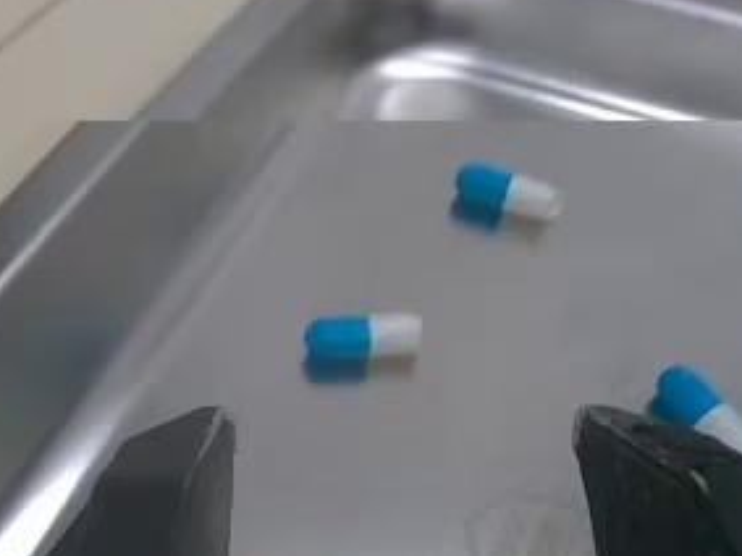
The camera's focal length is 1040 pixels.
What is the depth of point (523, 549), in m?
0.163
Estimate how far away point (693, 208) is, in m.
0.220
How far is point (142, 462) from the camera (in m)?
0.082
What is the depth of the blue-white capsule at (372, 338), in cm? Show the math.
Actual span ≈ 2.2 cm
Opposite edges: (305, 338), (420, 338)
Apparent span = 420 - 305 = 115 px
Depth = focal length * actual span / apparent span = 1040 * 2.2 / 115 = 19.9 cm
